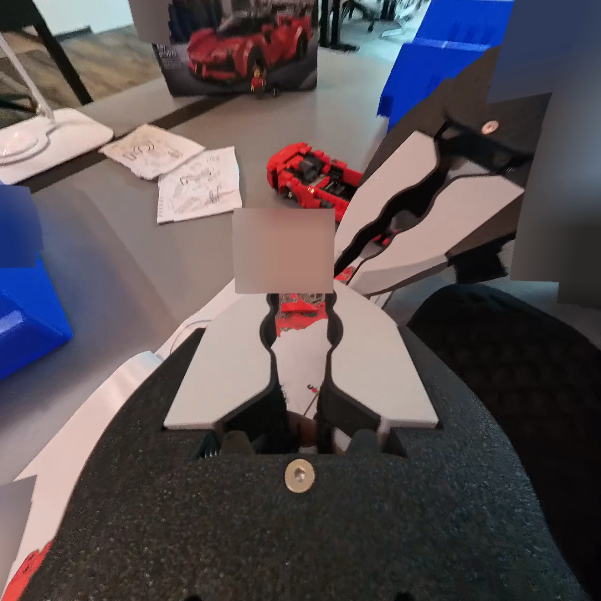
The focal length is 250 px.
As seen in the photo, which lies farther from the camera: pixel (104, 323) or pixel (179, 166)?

pixel (179, 166)

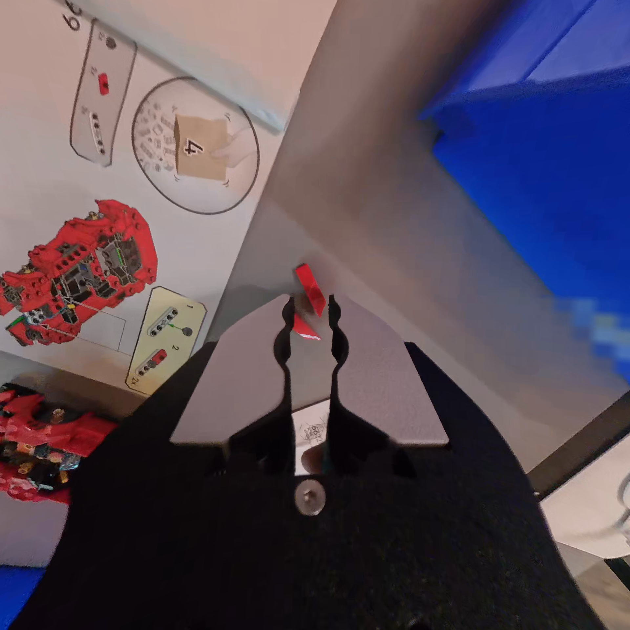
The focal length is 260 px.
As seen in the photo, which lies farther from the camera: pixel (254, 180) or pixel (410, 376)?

pixel (254, 180)

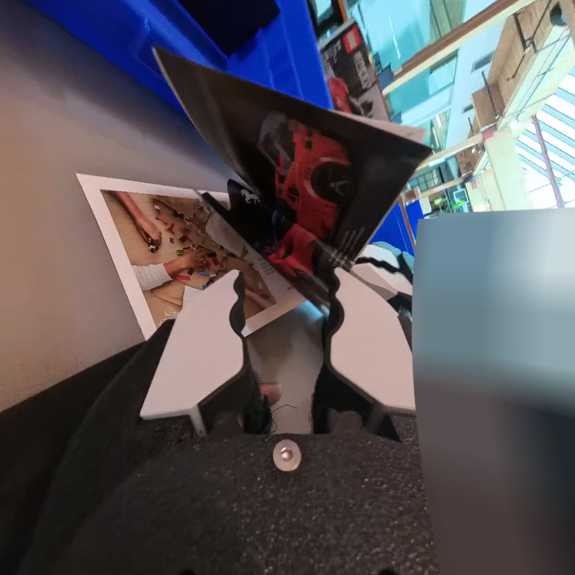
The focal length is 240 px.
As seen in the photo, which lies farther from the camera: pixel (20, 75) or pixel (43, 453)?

pixel (20, 75)

